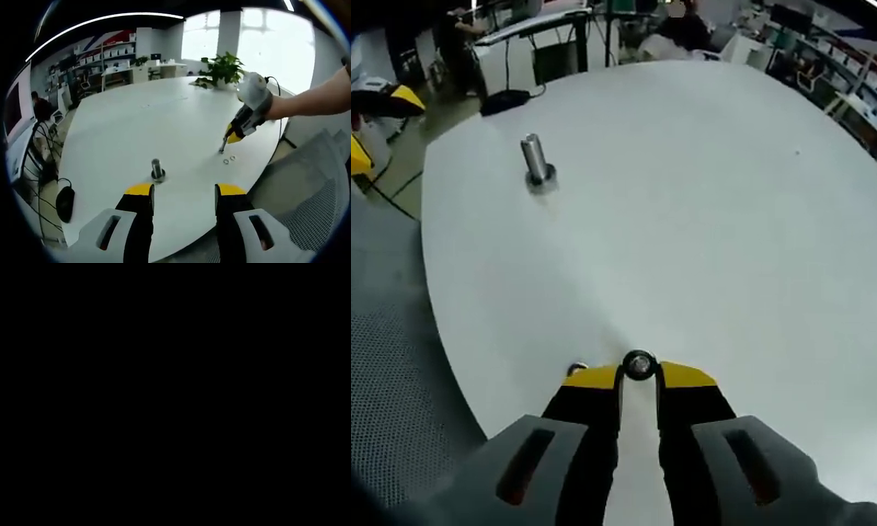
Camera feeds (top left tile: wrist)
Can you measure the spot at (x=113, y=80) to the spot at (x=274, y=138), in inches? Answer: Estimated: 208.5 inches.
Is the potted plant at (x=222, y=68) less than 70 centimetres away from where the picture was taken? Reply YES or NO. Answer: NO
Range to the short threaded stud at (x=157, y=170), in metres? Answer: It's 0.247 metres away.
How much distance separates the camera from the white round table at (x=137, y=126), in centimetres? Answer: It's about 45.2 centimetres away.
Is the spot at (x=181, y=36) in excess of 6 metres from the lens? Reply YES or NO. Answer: NO
